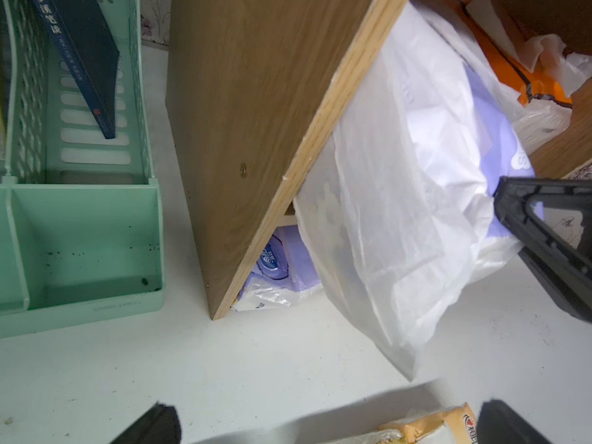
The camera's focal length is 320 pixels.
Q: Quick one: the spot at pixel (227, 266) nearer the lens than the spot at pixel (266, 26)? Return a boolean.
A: false
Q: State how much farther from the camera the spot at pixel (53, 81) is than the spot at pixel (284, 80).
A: It's 0.225 meters farther away.
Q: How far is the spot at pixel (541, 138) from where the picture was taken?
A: I'd say 0.290 meters.
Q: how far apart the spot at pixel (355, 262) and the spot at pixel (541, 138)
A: ~0.283 meters
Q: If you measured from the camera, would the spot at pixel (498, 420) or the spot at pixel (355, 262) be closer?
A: Should be the spot at pixel (498, 420).
